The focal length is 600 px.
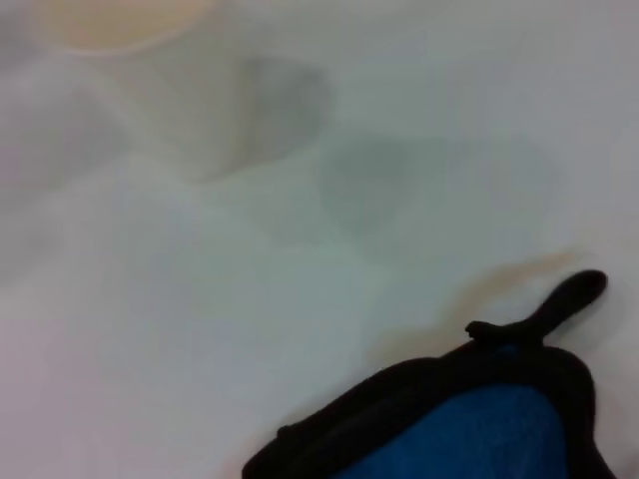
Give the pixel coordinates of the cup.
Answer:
(150, 60)

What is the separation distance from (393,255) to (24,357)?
5.99 inches

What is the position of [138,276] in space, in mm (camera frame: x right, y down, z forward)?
(-78, 15, 253)

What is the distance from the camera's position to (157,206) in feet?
0.887

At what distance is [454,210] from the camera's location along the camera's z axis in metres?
0.251

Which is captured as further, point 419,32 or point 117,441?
point 419,32

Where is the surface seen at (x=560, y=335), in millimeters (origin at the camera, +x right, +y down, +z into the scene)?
(85, 34, 220)

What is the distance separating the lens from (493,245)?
24.1cm

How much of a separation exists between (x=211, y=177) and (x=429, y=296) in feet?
0.370

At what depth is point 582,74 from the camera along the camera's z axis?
0.279 metres

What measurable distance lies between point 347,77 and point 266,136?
0.168ft

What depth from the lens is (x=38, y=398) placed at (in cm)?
23.2

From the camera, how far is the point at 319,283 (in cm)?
24.1

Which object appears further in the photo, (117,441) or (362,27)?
(362,27)

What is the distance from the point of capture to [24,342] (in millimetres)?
245

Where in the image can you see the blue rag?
(469,439)

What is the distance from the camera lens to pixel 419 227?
0.249 m

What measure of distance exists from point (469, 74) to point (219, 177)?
5.01 inches
